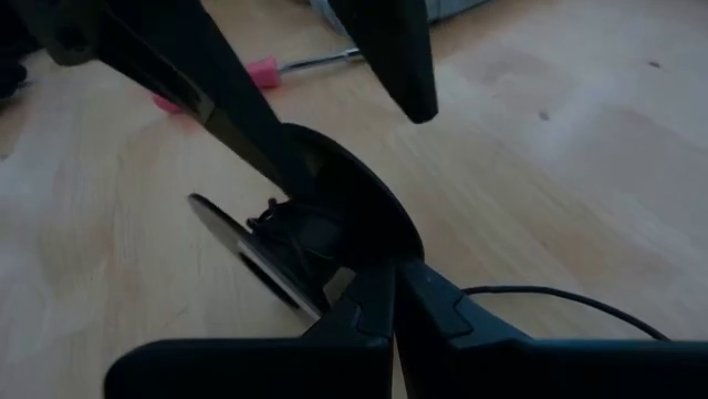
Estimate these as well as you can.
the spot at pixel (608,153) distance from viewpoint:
157 millimeters.
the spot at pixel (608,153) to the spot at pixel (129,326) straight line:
219 millimeters.
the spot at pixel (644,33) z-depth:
210 millimeters.
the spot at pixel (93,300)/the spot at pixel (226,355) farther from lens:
The spot at pixel (93,300).
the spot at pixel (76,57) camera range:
92 millimeters.
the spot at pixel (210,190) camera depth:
195 millimeters.
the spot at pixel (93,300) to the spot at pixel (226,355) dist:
168 millimeters.
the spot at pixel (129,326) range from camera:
148 millimeters.
